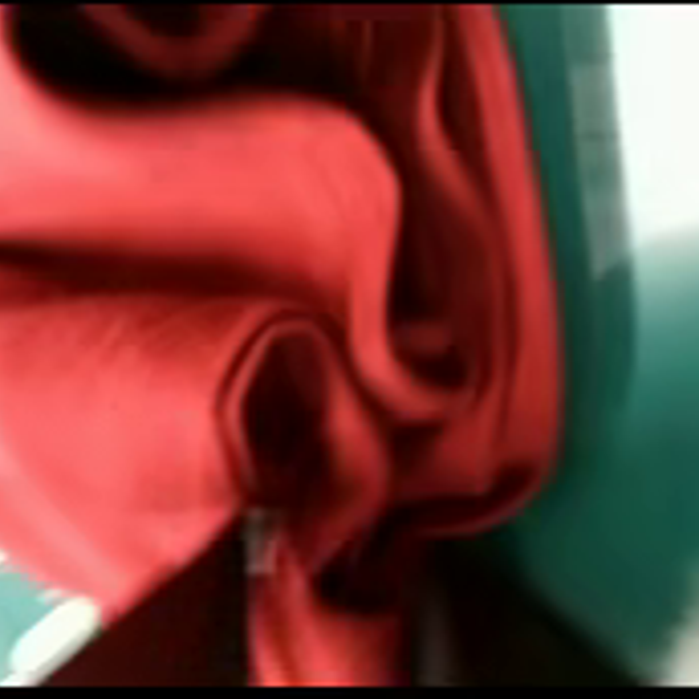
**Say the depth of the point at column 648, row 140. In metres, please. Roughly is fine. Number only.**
0.13

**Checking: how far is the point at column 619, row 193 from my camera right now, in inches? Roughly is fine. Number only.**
5

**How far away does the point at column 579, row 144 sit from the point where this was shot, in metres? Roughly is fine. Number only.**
0.14

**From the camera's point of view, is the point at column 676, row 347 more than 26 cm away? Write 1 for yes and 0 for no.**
0

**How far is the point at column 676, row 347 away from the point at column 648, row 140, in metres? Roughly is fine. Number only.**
0.03

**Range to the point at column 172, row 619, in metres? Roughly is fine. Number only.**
0.12

